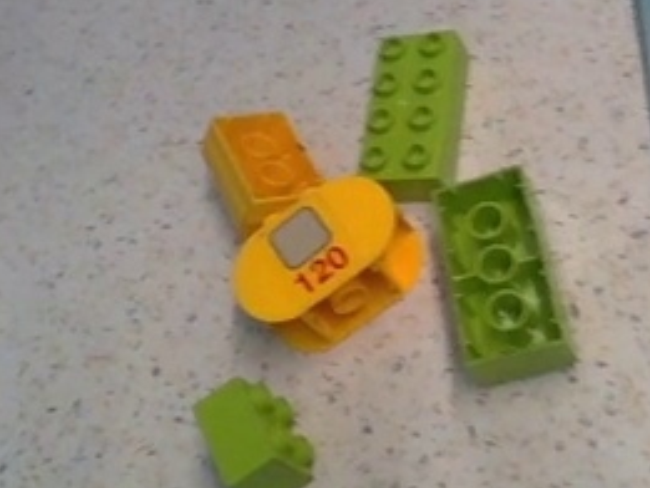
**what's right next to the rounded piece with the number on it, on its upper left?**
a yellow-orange brick

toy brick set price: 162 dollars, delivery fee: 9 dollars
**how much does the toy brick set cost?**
the toy brick set costs 162 dollars.

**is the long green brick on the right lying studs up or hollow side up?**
hollow side up

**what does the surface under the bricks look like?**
pale with little dark speckles

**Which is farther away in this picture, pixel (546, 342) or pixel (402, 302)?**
Pixel (402, 302)

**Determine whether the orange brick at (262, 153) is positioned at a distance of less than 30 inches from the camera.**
Yes

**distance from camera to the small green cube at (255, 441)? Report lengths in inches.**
12.3 inches

